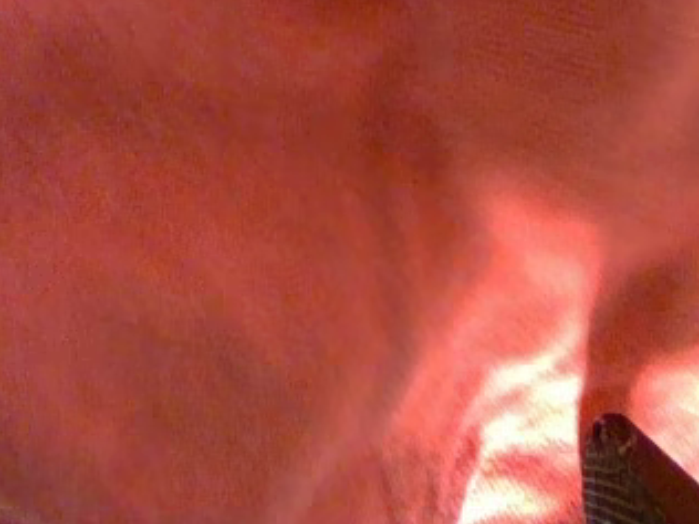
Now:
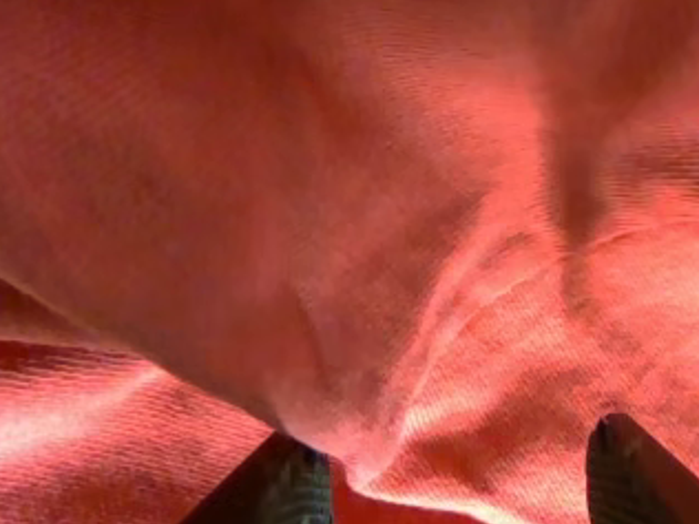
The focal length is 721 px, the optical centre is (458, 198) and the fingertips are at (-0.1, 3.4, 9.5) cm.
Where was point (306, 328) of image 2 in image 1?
[381, 474]
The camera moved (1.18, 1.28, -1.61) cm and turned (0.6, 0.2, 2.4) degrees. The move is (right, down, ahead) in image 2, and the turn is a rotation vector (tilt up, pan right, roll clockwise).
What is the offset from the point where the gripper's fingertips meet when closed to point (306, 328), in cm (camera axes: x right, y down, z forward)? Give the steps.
Same point in image 1: (381, 474)
Lens distortion: small
Without the rotation = (381, 474) rotated by (-0.6, -0.2, -2.4) degrees = (390, 486)
Parallax in y = 486 - 328 = 158 px
Pixels from centre = 486 - 198 = 288 px
Depth = (focal length * move down - pixels from centre * move ahead) / parallax = (721 * 1.28 - 288 * (-1.61)) / 158 = (922.88 - (-463.68)) / 158 = 1386.56 / 158 = 8.8 cm
Right of the camera = (x - centre x) * depth / focal length = (306 - 458) * 8.8 / 721 = -1.9 cm
Down from the camera = (y - centre y) * depth / focal length = (328 - 198) * 8.8 / 721 = 1.6 cm
From the fingertips = (right, down, depth) - fingertips = (-1.9, 1.6, 8.8) - (-0.1, 3.4, 9.5) = (-1.8, -1.8, -0.7) cm
Is that point where the fingertips would close? no
